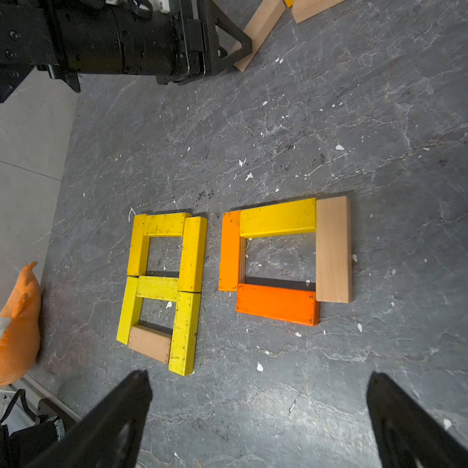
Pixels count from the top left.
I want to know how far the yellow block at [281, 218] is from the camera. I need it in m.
0.274
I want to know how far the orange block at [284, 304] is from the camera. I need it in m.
0.256
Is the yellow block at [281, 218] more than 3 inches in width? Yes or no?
no
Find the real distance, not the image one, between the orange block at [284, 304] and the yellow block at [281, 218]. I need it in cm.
8.2
